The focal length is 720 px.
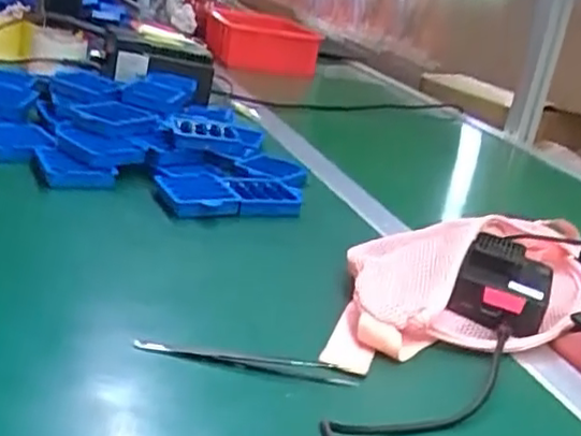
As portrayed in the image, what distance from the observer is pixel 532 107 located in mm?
1034

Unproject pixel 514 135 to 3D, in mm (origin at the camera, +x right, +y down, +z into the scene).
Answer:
(330, -121, 1043)

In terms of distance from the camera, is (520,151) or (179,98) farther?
(520,151)

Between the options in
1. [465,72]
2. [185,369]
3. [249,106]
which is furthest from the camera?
[465,72]

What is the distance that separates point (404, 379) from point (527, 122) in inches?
28.32

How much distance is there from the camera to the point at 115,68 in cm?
92.2

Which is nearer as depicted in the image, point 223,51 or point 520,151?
point 520,151

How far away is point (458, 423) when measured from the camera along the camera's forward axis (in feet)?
1.33

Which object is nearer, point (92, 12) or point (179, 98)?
point (179, 98)

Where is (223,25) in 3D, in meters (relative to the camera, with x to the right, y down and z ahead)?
(-0.117, -0.341, 1.268)

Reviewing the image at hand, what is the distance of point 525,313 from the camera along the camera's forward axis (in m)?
0.50

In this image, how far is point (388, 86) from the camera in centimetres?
143.5

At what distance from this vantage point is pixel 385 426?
388mm

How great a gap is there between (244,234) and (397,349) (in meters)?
0.22

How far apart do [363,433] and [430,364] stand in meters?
0.10

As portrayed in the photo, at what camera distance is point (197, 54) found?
902mm

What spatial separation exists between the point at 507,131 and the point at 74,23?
2.058 ft

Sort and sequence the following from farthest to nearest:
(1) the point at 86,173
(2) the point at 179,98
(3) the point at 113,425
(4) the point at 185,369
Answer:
(2) the point at 179,98
(1) the point at 86,173
(4) the point at 185,369
(3) the point at 113,425

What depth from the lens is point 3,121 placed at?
28.19 inches

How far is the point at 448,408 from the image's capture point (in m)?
0.41

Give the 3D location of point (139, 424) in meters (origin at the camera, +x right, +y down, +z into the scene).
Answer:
(-0.077, 0.105, 0.366)

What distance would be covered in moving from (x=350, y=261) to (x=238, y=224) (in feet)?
0.48
